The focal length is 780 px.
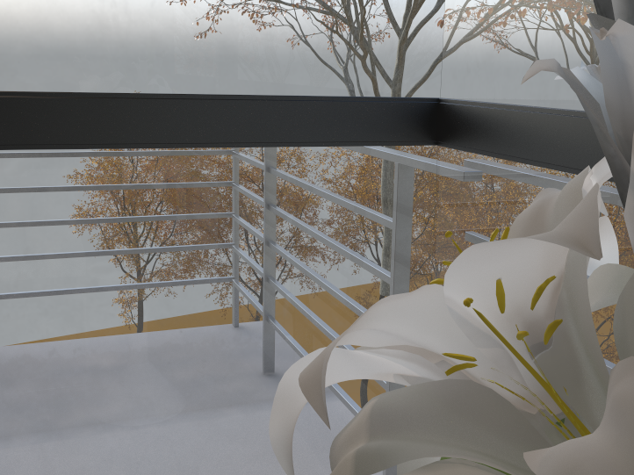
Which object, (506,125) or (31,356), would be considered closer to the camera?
(506,125)

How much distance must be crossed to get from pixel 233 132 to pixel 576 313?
1.13m

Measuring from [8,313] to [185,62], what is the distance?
142cm

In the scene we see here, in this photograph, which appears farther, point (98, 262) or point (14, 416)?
point (14, 416)

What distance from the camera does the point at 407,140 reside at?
151 cm

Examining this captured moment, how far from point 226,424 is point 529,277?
6547 millimetres

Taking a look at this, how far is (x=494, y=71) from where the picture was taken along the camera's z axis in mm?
3793

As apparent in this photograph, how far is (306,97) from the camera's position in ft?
4.68

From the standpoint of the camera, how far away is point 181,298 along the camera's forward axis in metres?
3.77

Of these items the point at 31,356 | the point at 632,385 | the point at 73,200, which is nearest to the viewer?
the point at 632,385

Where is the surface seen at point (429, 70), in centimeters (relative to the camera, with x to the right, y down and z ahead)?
(342, -505, 2332)

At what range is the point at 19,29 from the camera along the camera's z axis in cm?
346

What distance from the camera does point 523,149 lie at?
49.5 inches

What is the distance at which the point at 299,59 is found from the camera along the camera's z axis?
404 centimetres

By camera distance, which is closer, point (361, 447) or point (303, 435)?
point (361, 447)

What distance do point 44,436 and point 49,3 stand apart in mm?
3618

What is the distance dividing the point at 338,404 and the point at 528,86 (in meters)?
4.22

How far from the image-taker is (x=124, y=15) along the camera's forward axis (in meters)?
3.70

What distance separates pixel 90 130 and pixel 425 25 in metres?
3.17

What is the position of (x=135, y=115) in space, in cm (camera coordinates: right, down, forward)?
(-31, -21, 133)

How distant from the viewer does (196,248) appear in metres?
7.28

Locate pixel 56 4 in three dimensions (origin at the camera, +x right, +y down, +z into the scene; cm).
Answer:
(-116, -104, 351)

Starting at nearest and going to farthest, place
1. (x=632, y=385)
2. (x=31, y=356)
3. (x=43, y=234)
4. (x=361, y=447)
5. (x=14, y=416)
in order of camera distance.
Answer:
(x=632, y=385) → (x=361, y=447) → (x=43, y=234) → (x=14, y=416) → (x=31, y=356)
